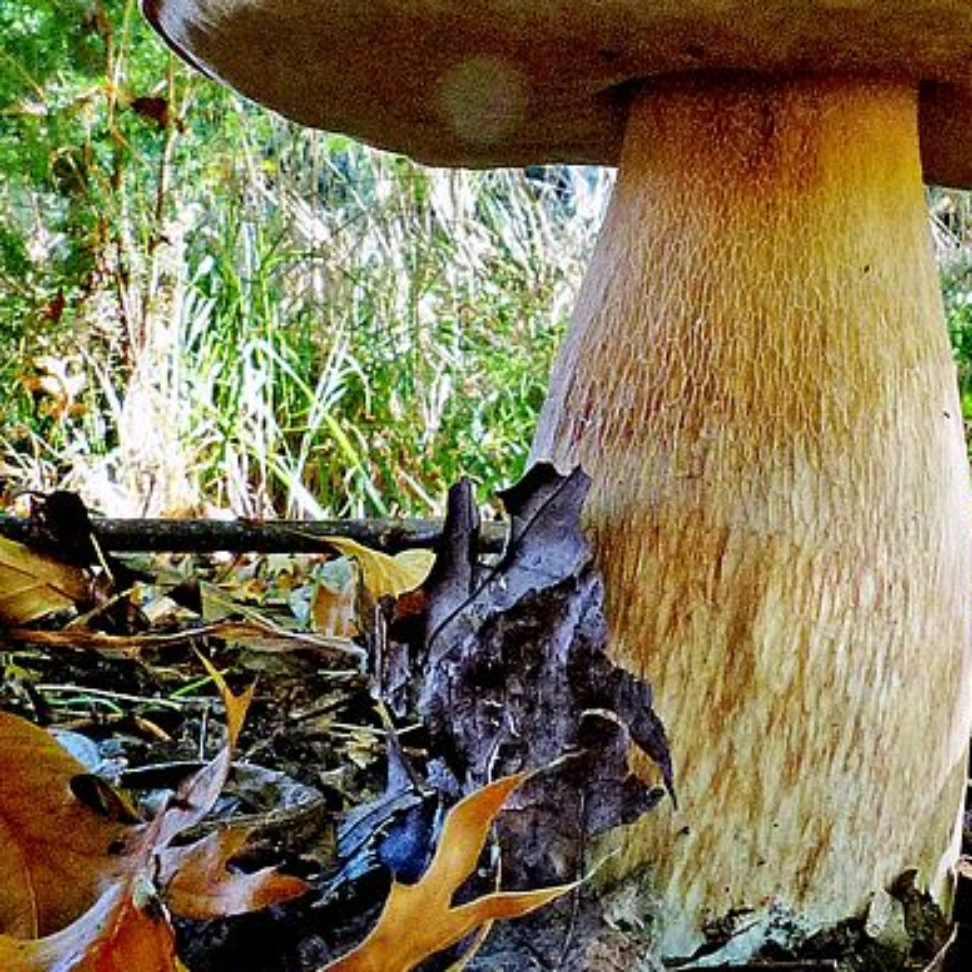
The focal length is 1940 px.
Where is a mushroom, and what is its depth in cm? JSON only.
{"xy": [752, 176], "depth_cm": 27.3}
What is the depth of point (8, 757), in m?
0.220
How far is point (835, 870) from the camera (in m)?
0.253
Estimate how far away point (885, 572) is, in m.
0.264
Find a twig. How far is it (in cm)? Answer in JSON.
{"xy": [151, 537], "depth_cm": 34.5}
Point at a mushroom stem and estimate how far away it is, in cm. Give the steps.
Location: (777, 489)
Edges: (747, 76), (815, 918)
Size in pixels = √((815 − 747)² + (918 − 76)²) = 845 px
True size ≈ 11.6 cm
Depth = focal length × true size / size in pixels = 1940 × 11.6 / 845 = 26.6 cm
